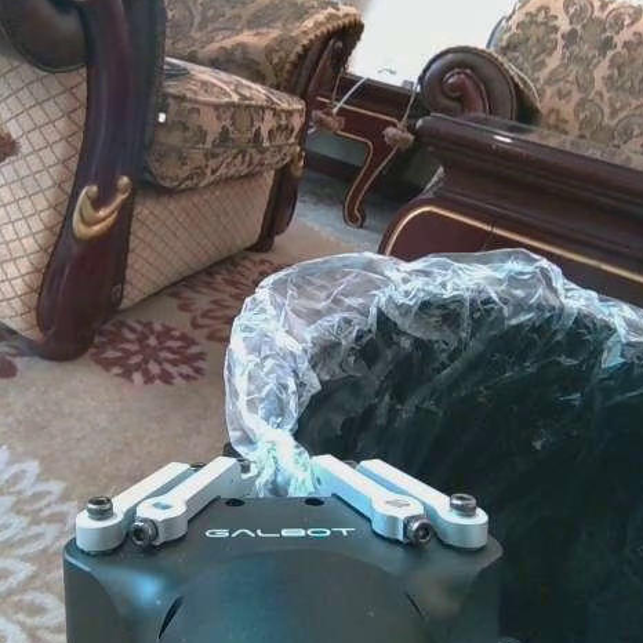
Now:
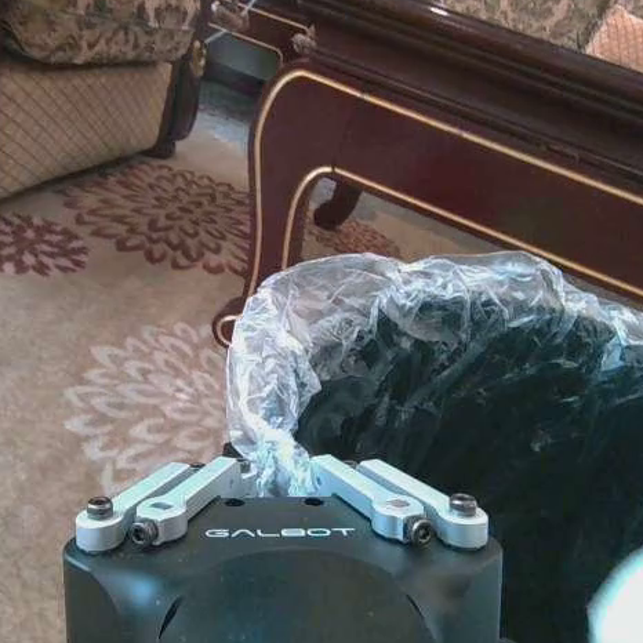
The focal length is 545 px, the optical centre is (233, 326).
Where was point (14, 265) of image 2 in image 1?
[142, 375]
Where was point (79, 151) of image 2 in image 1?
[194, 257]
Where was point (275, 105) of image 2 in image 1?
[402, 236]
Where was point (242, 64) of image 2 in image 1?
[330, 150]
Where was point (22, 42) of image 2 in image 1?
[157, 175]
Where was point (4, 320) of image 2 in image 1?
[140, 434]
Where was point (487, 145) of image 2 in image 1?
[629, 277]
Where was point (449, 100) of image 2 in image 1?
[585, 234]
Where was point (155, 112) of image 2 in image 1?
[258, 213]
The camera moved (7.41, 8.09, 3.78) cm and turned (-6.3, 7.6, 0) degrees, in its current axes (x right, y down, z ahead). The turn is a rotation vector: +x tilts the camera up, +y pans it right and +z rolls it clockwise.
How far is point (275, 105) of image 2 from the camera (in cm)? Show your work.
Same point in image 1: (402, 236)
Lens distortion: small
Corrected for the turn = (402, 236) rotated by (6.3, -7.6, 0) degrees = (328, 177)
Parallax in y = 177 − 105 = 72 px
Pixels from centre = 177 − 326 = -149 px
Depth = (focal length × move down − pixels from centre × move ahead) ÷ parallax = (545 × 8.09 − (-149) × 3.78) ÷ 72 = (4409.05 − (-563.22)) ÷ 72 = 4972.27 ÷ 72 = 69.1 cm
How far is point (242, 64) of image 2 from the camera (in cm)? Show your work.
Same point in image 1: (330, 150)
Lens distortion: small
Corrected for the turn = (330, 150) rotated by (6.3, -7.6, 0) degrees = (259, 84)
Parallax in y = 84 − 64 = 20 px
Pixels from centre = 84 − 326 = -242 px
Depth = (focal length × move down − pixels from centre × move ahead) ÷ parallax = (545 × 8.09 − (-242) × 3.78) ÷ 20 = (4409.05 − (-914.76)) ÷ 20 = 5323.81 ÷ 20 = 266.2 cm
